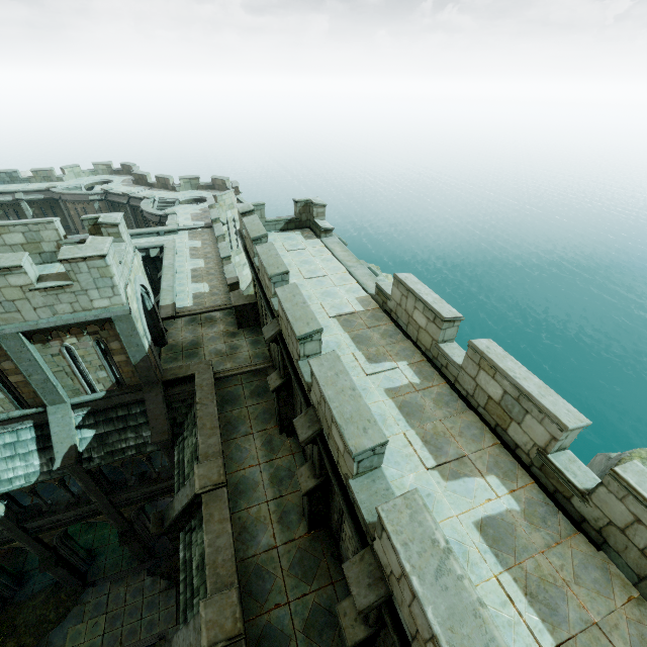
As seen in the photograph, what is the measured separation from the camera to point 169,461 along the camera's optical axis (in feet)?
45.6

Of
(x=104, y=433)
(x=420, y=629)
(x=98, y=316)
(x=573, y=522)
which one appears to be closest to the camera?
(x=420, y=629)

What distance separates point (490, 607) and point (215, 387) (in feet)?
38.3

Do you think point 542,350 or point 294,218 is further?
point 542,350

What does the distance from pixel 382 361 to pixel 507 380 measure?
9.80 ft

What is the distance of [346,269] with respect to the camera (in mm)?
12578

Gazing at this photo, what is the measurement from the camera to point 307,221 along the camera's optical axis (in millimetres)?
16000

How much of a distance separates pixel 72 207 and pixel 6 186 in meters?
8.47

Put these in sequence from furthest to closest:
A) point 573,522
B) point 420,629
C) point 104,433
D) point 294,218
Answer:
point 294,218 → point 104,433 → point 573,522 → point 420,629

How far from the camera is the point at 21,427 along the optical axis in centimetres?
1220

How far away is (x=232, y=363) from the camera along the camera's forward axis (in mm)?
14930

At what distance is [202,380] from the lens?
13.2 metres

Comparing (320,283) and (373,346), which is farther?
(320,283)

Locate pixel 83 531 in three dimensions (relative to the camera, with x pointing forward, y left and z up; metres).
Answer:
(18.41, 13.66, -11.82)

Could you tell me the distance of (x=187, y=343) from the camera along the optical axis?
1603 cm

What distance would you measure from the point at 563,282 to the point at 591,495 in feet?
288

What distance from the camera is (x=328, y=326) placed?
962 centimetres

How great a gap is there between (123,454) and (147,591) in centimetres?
912

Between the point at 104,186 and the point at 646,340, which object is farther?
the point at 646,340

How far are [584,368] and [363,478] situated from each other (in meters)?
61.3

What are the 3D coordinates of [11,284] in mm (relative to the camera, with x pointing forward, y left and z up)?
(9352, 9015, 1125)

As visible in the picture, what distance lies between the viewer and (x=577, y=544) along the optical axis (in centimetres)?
512

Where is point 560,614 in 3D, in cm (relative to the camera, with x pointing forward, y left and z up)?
(443, -325, -398)
